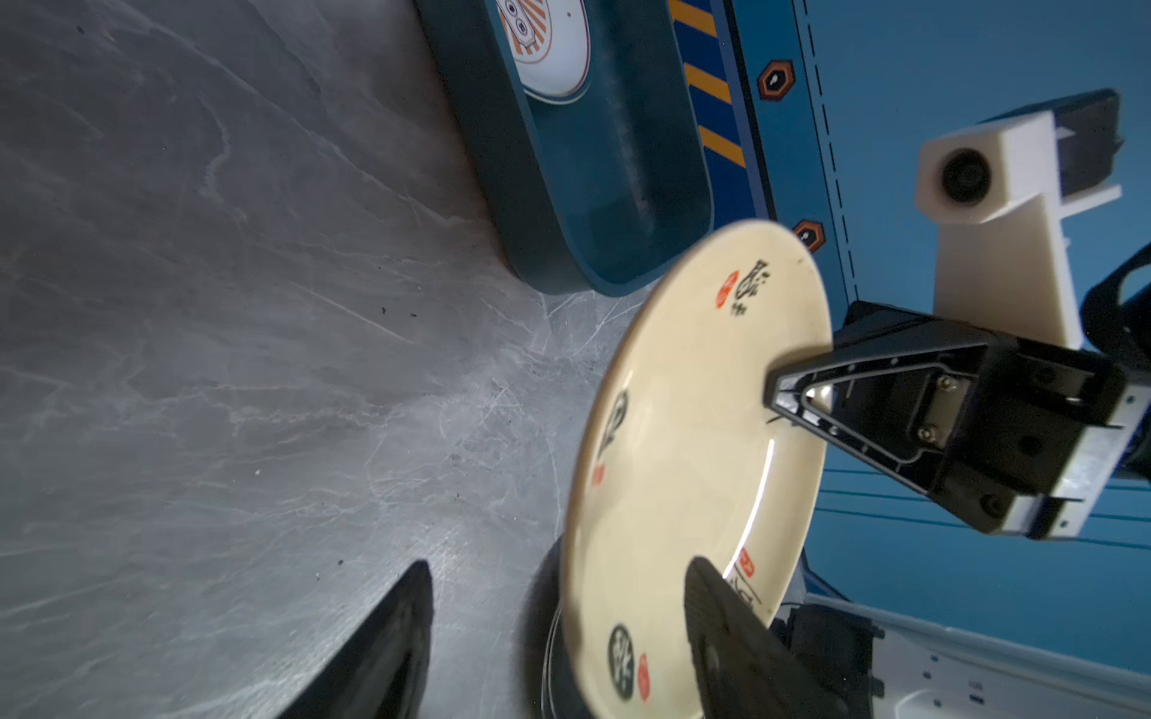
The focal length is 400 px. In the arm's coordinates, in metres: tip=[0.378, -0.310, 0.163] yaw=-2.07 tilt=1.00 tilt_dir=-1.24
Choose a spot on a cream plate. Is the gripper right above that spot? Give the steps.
Cream plate: at (697, 477)
Going straight down, the gripper lands at: (557, 585)
Gap right in the picture: about 0.070 m
Gap up in the picture: about 0.019 m
Picture right, in the arm's axes = (cos(yaw), sin(yaw)) = (cos(-2.07), sin(-2.07)) = (-0.479, -0.878)
Picture up, in the arm's axes = (-sin(yaw), cos(yaw)) = (0.878, -0.479)
Move = gap right * picture right + gap up * picture up = 0.070 * (-0.479, -0.878) + 0.019 * (0.878, -0.479) = (-0.017, -0.071) m
Goal = tip + move = (0.378, -0.310) + (-0.017, -0.071) = (0.361, -0.381) m
Distance to move = sqrt((-0.017)^2 + (-0.071)^2) = 0.073 m
Lined up (within 0.02 m)? 0.073 >= 0.02, so no
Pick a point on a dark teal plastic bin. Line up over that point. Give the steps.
Dark teal plastic bin: at (593, 171)
Going straight down, the gripper lands at: (557, 585)
Gap right in the picture: about 0.190 m
Gap up in the picture: about 0.261 m
Picture right, in the arm's axes = (cos(yaw), sin(yaw)) = (cos(-2.07), sin(-2.07)) = (-0.479, -0.878)
Picture up, in the arm's axes = (-sin(yaw), cos(yaw)) = (0.878, -0.479)
Move = gap right * picture right + gap up * picture up = 0.190 * (-0.479, -0.878) + 0.261 * (0.878, -0.479) = (0.138, -0.292) m
Goal = tip + move = (0.378, -0.310) + (0.138, -0.292) = (0.516, -0.602) m
Distance to move = sqrt(0.138^2 + (-0.292)^2) = 0.323 m
Lined up to begin with (within 0.02 m)? 0.323 >= 0.02, so no
